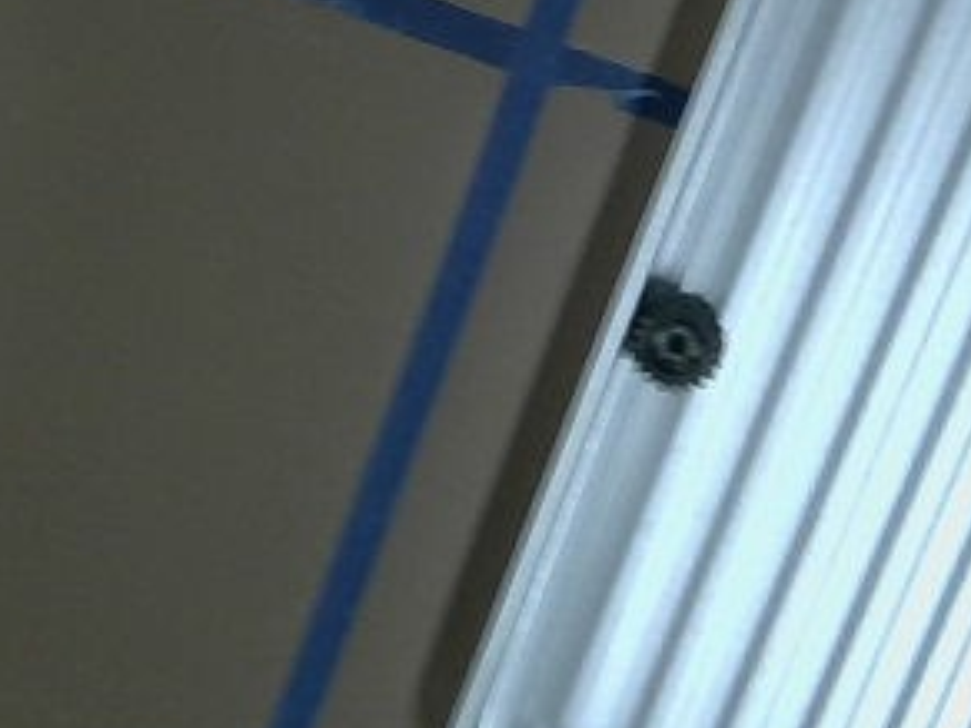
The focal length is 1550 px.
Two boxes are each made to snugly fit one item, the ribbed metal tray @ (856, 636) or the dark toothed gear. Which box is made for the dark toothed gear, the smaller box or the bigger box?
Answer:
the smaller box
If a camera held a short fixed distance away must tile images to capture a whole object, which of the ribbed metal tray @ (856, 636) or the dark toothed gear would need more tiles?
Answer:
the ribbed metal tray
